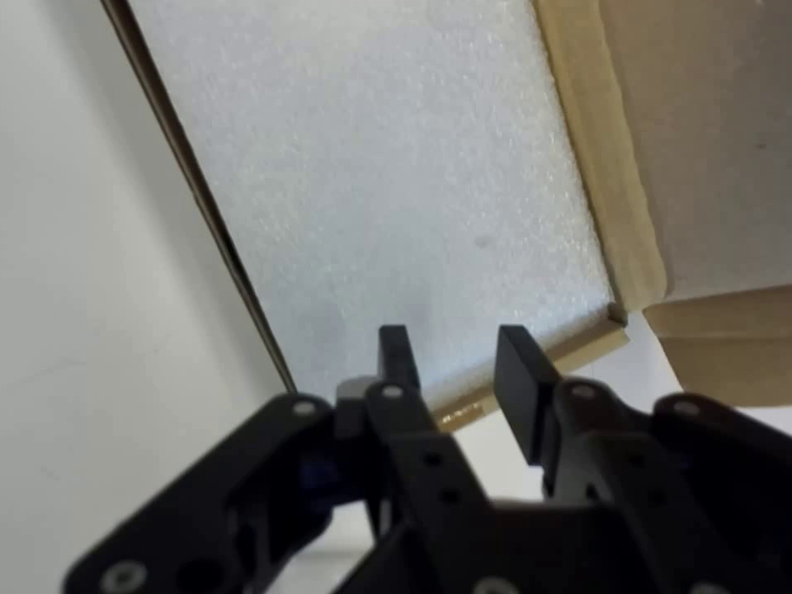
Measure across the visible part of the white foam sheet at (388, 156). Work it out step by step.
Real size ≈ 13.1 cm
Edges: (228, 225), (553, 86)
Size in the image = √((553 - 228)² + (225 - 86)²) = 353 px
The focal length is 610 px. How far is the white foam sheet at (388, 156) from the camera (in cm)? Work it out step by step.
Distance = focal length × real size / size in the image = 610 × 13.1 / 353 = 22.6 cm
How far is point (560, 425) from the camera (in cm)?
12.3
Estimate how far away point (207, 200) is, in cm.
22.1
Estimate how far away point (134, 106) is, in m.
0.209
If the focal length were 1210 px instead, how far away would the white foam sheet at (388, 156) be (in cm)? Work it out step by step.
Distance = focal length × real size / size in the image = 1210 × 13.1 / 353 = 44.9 cm
